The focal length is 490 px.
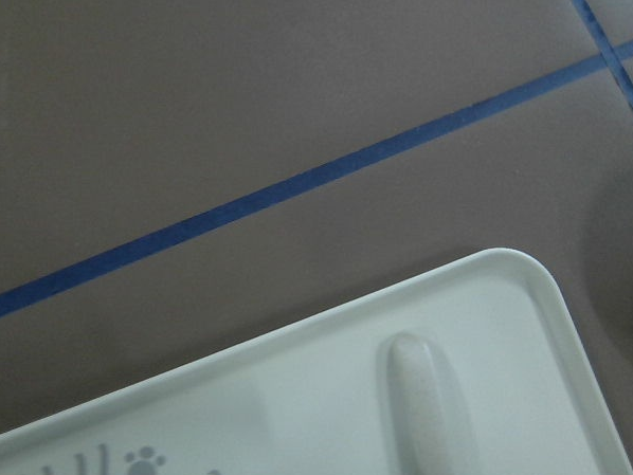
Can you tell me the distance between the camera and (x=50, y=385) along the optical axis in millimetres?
216

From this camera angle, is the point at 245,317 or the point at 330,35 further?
the point at 330,35

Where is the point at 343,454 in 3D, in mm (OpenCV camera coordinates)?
(13, 102, 230)

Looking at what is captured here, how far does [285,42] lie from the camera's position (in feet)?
0.88

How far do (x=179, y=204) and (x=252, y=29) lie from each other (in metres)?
0.10

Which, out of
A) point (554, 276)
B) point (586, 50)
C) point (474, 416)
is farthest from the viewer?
point (586, 50)

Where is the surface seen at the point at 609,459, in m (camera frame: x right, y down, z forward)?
(0.150, 0.114, 0.251)

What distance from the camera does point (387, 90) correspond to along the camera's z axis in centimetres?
27.2

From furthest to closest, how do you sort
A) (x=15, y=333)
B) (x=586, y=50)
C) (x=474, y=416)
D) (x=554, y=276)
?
1. (x=586, y=50)
2. (x=554, y=276)
3. (x=474, y=416)
4. (x=15, y=333)

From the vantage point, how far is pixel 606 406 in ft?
0.85

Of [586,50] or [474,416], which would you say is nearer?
[474,416]

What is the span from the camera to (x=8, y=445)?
205mm

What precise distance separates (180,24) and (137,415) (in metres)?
0.20

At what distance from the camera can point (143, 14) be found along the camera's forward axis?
25.6cm

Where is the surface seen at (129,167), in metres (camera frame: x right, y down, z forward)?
(-0.091, -0.034, 0.240)

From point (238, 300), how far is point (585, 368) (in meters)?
0.18

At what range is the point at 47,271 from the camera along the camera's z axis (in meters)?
0.23

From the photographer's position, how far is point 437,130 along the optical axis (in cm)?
27.3

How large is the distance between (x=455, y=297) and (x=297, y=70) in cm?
14.7

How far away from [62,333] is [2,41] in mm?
146

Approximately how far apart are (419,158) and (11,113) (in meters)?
0.20

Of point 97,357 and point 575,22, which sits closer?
point 97,357

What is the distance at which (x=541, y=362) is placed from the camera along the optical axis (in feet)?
0.84
